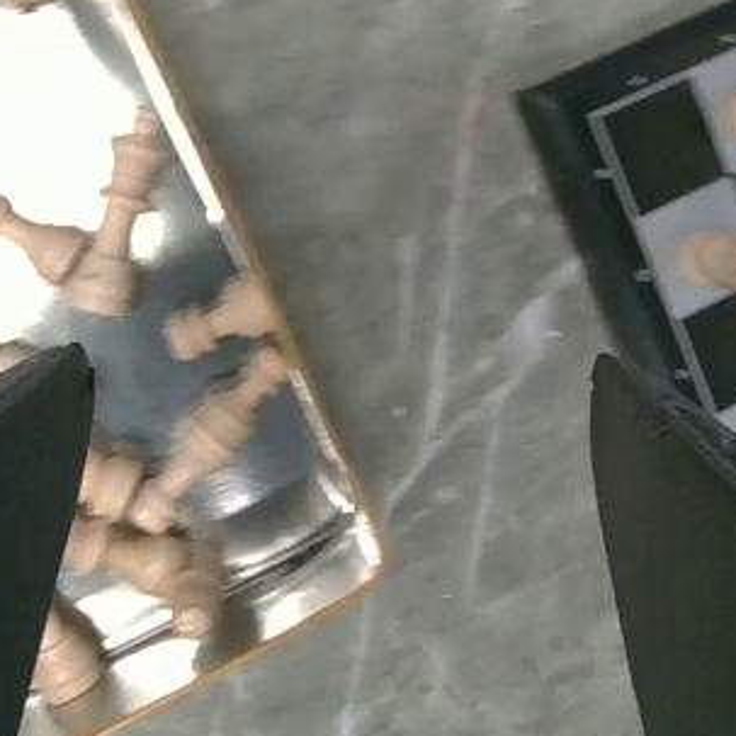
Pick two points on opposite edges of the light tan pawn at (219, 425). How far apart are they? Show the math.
Physical size ≈ 5.9 cm
Edges: (130, 521), (283, 358)
Size in the image = √((283 − 130)² + (521 − 358)²) = 224 px
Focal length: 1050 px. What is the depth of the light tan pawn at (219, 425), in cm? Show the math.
Depth = focal length × physical size ÷ size in the image = 1050 × 5.9 ÷ 224 = 27.7 cm
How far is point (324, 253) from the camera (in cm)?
29.8
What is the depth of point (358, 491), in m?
0.284
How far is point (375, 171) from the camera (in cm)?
30.0
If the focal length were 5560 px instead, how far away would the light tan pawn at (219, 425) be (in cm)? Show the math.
Depth = focal length × physical size ÷ size in the image = 5560 × 5.9 ÷ 224 = 146.4 cm
